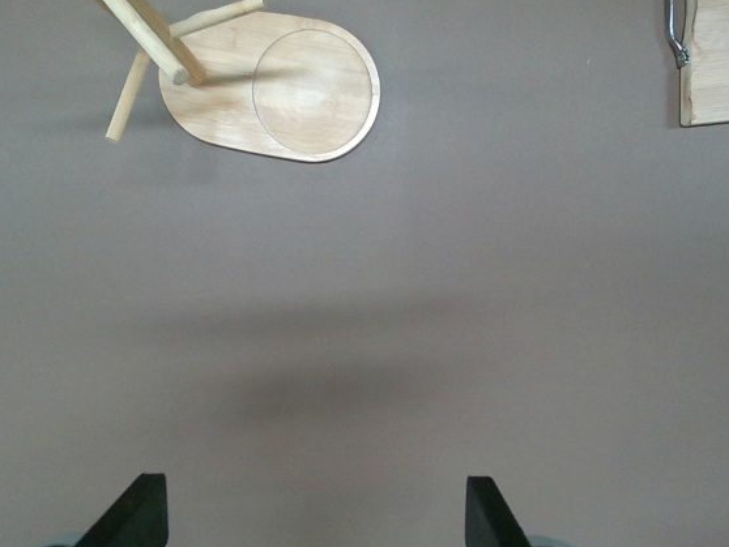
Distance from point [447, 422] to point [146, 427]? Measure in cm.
34.3cm
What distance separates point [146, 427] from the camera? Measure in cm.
55.6cm
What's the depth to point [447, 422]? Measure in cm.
58.5cm
